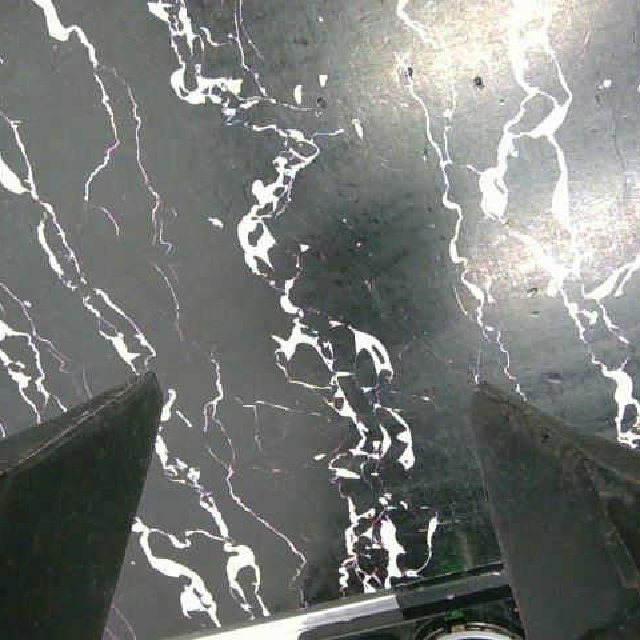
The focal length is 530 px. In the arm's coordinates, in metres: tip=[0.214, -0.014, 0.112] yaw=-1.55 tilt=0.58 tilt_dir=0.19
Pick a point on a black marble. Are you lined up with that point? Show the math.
Black marble: at (330, 214)
Going straight down, the gripper lands at: (339, 300)
Error right in the image ≈ -0.005 m
Error up in the image ≈ 0.040 m
Image right, in the arm's axes = (cos(yaw), sin(yaw)) = (cos(-1.55), sin(-1.55)) = (0.021, -1.000)
Image up, in the arm's axes = (-sin(yaw), cos(yaw)) = (1.000, 0.021)
Move = error right × image right + error up × image up = -0.005 × (0.021, -1.000) + 0.040 × (1.000, 0.021) = (0.040, 0.006) m
New position = tip + move = (0.214, -0.014) + (0.040, 0.006) = (0.254, -0.008) m
Distance to move = √(0.040² + 0.006²) = 0.040 m
Lined up (within 0.02 m)? 0.040 ≥ 0.02, so no
